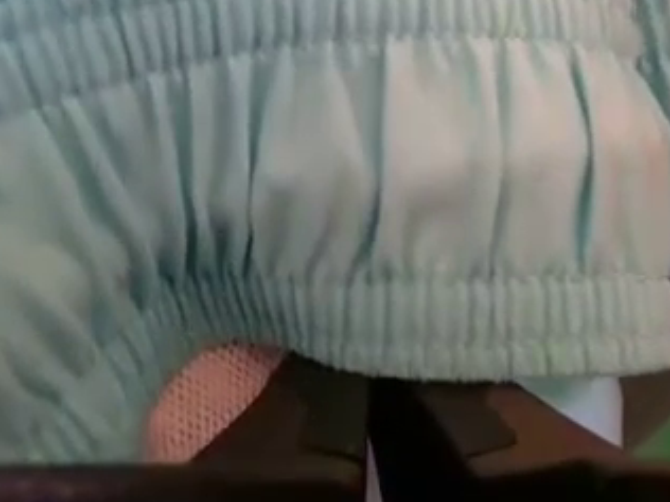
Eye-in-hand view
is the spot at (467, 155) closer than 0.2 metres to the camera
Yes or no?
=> yes
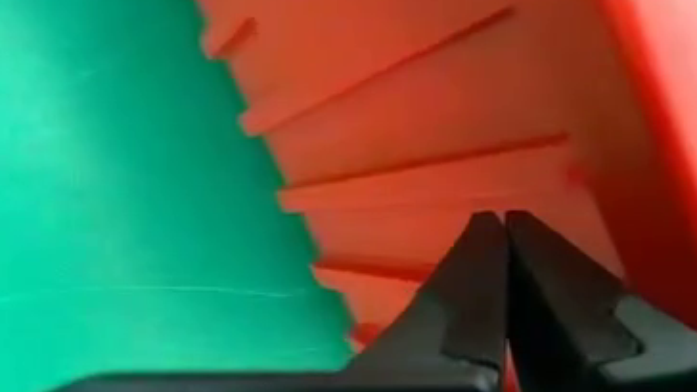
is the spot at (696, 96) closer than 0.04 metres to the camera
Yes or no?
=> no
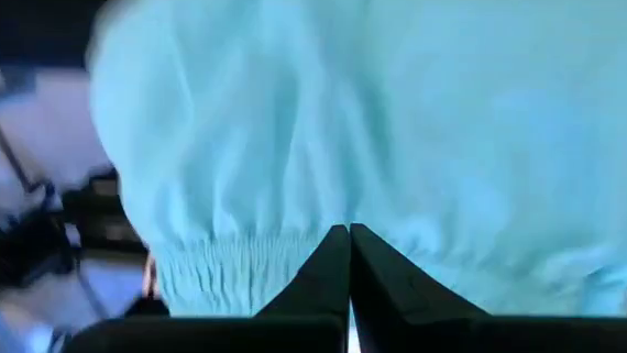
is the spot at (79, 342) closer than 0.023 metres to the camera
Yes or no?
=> no
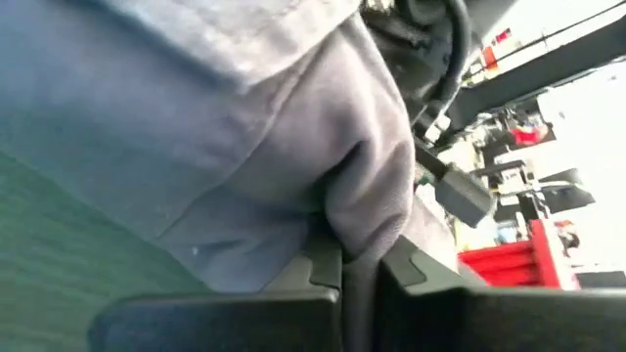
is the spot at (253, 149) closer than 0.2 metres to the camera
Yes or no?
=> yes
